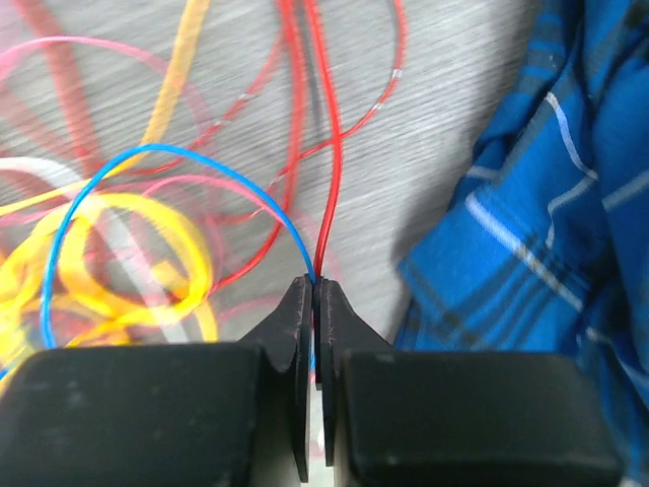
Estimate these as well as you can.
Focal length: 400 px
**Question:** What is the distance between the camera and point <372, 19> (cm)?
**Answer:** Approximately 15.5 cm

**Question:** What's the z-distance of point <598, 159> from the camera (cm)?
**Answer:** Approximately 13.2 cm

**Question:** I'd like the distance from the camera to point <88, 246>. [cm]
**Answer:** Approximately 17.2 cm

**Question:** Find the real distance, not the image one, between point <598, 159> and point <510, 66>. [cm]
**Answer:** Approximately 5.3 cm

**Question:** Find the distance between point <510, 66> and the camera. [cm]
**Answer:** Approximately 15.8 cm

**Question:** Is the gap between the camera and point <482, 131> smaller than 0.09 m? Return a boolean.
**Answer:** False

